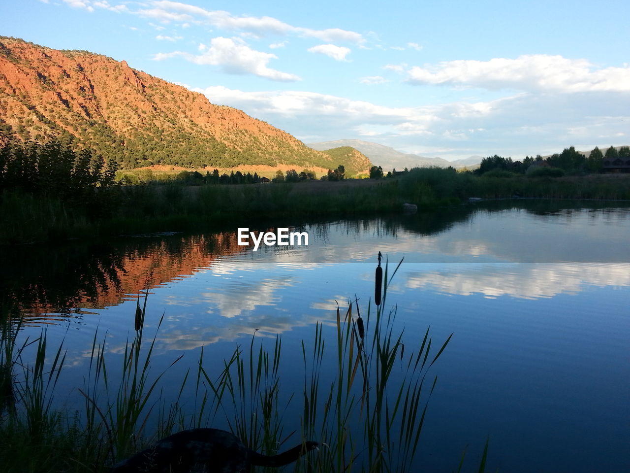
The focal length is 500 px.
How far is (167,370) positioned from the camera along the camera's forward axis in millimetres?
3980

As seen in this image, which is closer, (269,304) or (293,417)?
(293,417)

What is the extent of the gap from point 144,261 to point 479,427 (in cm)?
777

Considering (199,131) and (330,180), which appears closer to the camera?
(330,180)

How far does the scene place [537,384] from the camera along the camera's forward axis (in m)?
3.86

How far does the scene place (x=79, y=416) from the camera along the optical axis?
3.03 meters

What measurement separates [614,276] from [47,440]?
28.3ft

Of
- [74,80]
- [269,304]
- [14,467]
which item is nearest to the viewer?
[14,467]

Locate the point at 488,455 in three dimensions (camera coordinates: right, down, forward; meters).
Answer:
(1.00, 1.26, 2.88)

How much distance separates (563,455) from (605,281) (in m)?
5.87

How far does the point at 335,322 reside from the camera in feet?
17.7

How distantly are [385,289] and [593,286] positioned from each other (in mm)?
7012

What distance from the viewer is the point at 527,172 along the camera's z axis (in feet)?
168

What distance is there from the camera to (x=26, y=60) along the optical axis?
6300cm

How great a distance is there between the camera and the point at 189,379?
3.84 m

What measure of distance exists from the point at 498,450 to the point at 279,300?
3918 millimetres

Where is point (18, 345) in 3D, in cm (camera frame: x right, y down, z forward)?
(-263, 96, 443)

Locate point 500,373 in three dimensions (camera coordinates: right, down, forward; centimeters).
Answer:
(150, 111, 404)

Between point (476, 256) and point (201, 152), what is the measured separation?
2229 inches

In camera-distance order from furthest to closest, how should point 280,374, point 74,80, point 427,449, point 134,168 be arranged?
point 74,80, point 134,168, point 280,374, point 427,449

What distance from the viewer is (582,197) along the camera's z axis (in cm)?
3572

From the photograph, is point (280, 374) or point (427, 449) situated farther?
point (280, 374)

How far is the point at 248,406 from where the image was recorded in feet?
10.8
